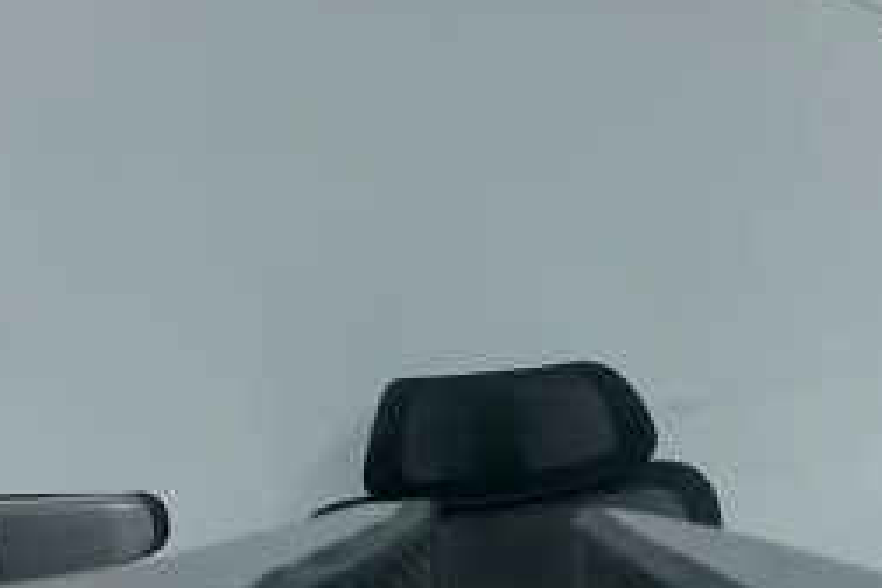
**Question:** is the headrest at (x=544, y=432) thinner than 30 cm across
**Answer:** yes

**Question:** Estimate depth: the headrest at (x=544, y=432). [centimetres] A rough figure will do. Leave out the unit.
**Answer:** 67

